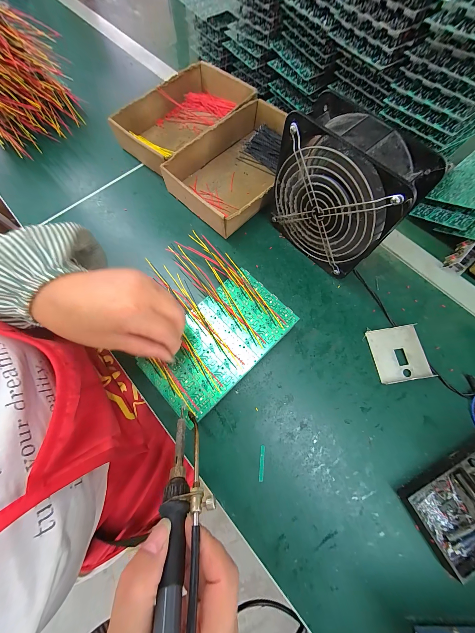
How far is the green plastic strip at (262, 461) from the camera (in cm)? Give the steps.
Opposite edges: (262, 444), (260, 482)
True size ≈ 4.3 cm
Apparent size = √((262 − 260)² + (482 − 444)²) = 38 px
Focal length ≈ 220 px
Distance = focal length × true size ÷ apparent size = 220 × 4.3 ÷ 38 = 24.9 cm
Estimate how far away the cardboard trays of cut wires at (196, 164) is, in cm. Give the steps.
Opposite edges: (148, 92), (266, 204)
True size ≈ 28.3 cm
Apparent size = √((266 − 148)² + (204 − 92)²) = 163 px
Distance = focal length × true size ÷ apparent size = 220 × 28.3 ÷ 163 = 38.2 cm
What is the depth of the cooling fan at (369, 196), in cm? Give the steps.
Opposite edges: (407, 132), (296, 248)
True size ≈ 20.0 cm
Apparent size = √((407 − 296)² + (248 − 132)²) = 161 px
Distance = focal length × true size ÷ apparent size = 220 × 20.0 ÷ 161 = 27.3 cm
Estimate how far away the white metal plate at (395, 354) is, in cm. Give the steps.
Opposite edges: (390, 327), (408, 381)
True size ≈ 7.3 cm
Apparent size = √((408 − 390)² + (381 − 327)²) = 57 px
Distance = focal length × true size ÷ apparent size = 220 × 7.3 ÷ 57 = 28.2 cm
